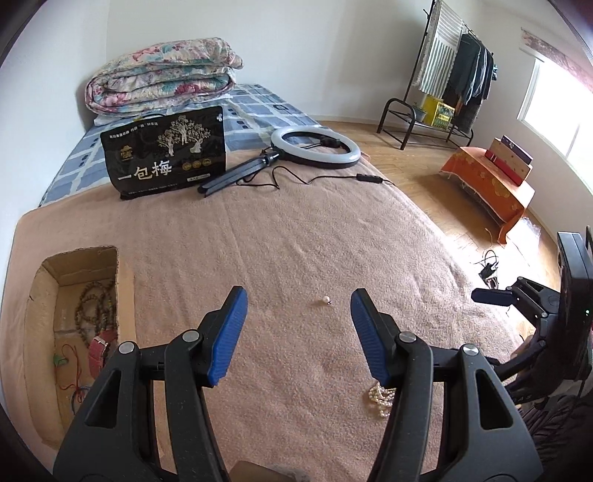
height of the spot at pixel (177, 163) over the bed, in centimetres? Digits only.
6

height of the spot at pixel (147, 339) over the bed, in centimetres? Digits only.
0

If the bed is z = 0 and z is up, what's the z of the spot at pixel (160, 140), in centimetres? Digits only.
11

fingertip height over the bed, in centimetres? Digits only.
15

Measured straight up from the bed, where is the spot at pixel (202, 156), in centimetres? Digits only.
7

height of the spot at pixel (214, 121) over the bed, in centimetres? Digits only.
13

